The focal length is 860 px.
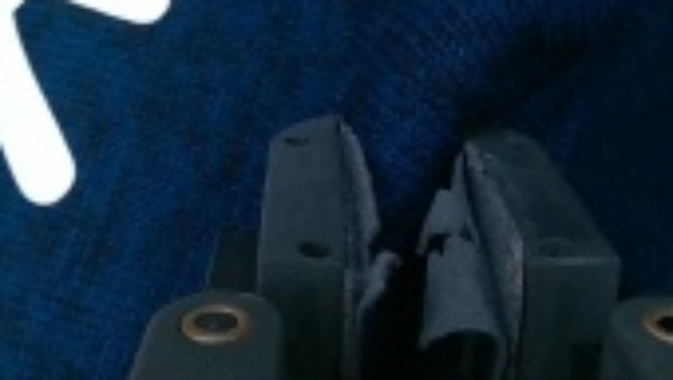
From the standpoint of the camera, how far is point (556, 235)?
78 millimetres

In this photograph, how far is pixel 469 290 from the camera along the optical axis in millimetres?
86

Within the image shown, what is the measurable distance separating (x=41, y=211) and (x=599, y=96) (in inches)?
3.38

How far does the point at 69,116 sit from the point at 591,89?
0.078 m

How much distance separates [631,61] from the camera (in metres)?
0.129

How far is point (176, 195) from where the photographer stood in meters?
0.125

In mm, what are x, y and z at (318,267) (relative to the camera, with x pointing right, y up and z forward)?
(-2, -7, 77)

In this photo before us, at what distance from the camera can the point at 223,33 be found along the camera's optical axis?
4.84 inches

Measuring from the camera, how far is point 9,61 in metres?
0.138

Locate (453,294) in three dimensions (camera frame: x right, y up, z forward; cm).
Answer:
(1.2, -1.0, 8.6)

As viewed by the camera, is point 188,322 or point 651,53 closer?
point 188,322

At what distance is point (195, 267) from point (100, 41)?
38 mm

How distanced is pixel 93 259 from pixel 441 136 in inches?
2.29

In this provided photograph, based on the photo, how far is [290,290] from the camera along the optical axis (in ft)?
0.256

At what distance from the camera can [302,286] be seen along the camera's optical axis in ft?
0.255

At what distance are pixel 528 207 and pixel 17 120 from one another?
0.087 metres

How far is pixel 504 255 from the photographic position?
0.081 meters

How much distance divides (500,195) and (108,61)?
70 millimetres

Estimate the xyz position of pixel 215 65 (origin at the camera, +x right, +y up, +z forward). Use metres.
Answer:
(-0.017, 0.018, 0.124)
